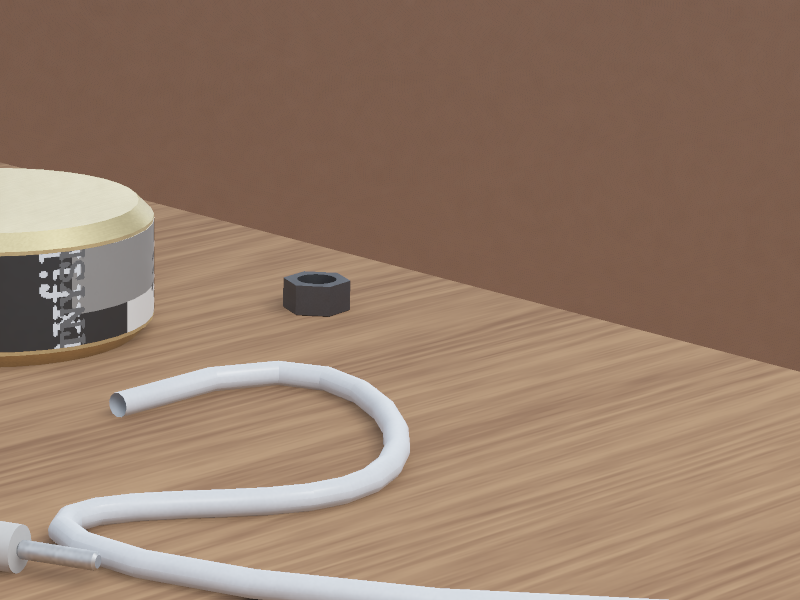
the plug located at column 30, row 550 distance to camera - 0.620 metres
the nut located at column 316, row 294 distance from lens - 0.823 metres
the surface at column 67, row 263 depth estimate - 0.766 metres
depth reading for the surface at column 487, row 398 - 0.753 metres
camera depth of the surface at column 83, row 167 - 3.922 metres
